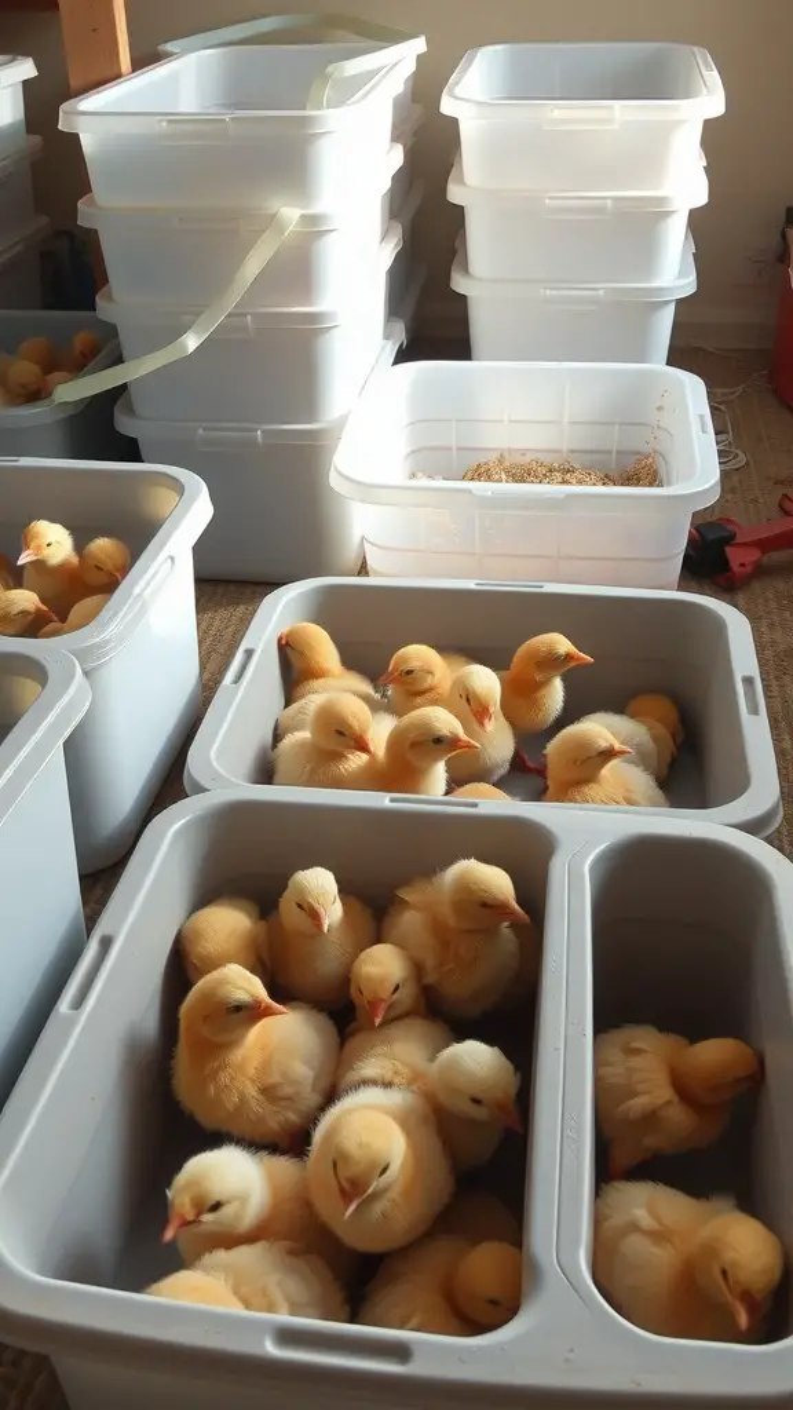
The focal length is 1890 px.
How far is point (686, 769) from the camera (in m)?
1.28
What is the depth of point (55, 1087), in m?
0.90
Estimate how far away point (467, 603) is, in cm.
130.3
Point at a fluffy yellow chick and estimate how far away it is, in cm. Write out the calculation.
Pixel: (247, 1208)
Edges: (170, 1188), (353, 1255)
Apparent size = √((353 - 170)² + (1255 - 1188)²) = 195 px
Actual size ≈ 9.5 cm
Distance from the camera = focal length · actual size / apparent size = 1890 · 9.5 / 195 = 92.1 cm
